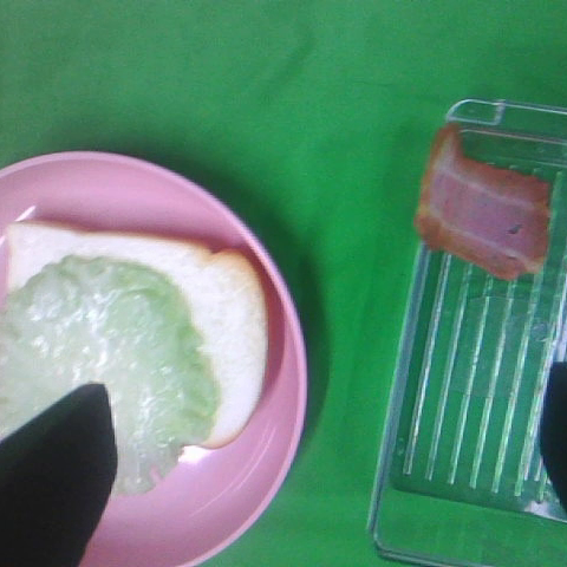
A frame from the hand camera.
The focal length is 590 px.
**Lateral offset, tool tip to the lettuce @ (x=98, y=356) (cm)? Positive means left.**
10

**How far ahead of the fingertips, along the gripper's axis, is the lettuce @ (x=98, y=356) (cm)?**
15

